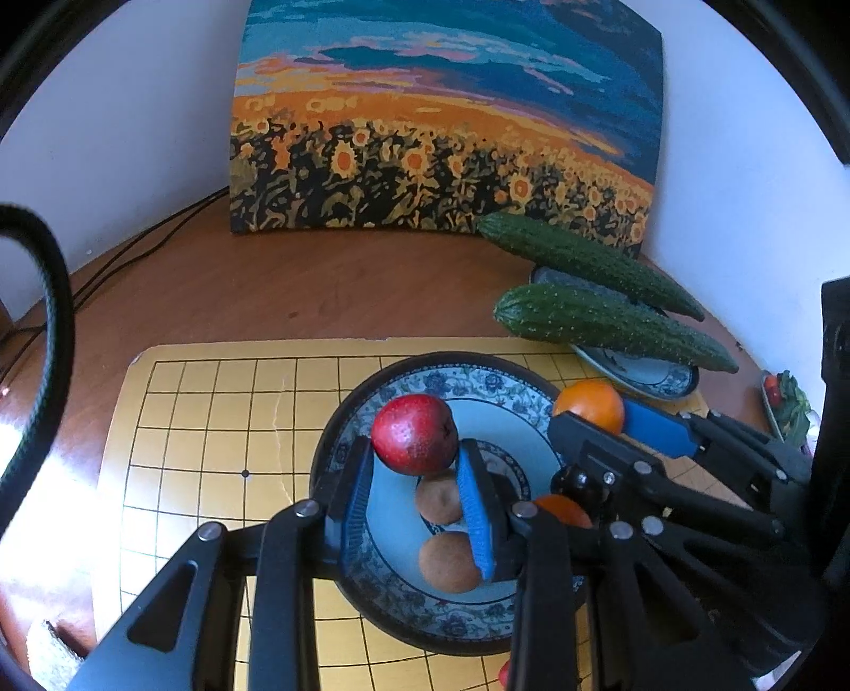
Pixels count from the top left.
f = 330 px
which of the blue-patterned bowl and the yellow grid mat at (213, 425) does the camera see from farther away
blue-patterned bowl

2.3 inches: is the red apple wider than that?
no

